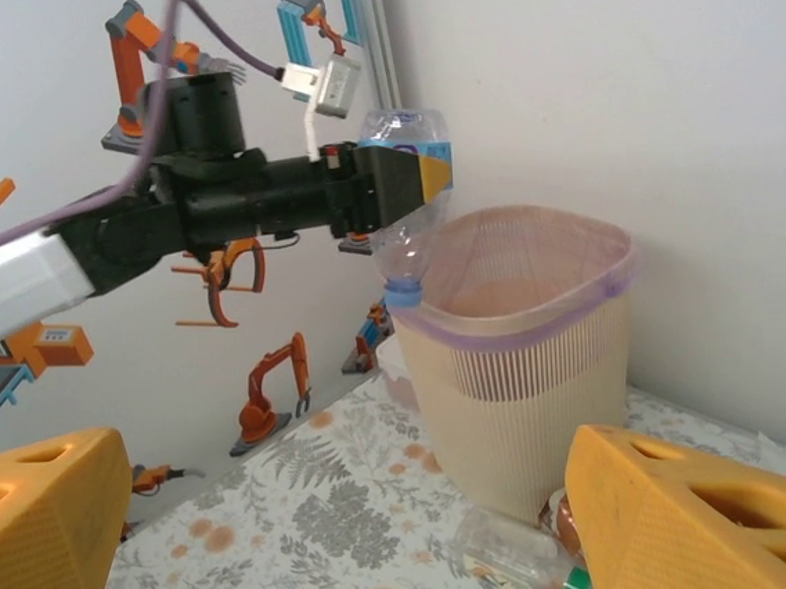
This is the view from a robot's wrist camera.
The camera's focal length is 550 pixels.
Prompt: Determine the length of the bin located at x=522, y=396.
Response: About 37.1 cm.

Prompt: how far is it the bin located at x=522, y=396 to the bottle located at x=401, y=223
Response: approx 24.1 cm

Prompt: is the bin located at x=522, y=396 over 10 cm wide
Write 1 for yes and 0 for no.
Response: 1

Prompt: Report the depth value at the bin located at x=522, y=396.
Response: Close to 53.3 cm.

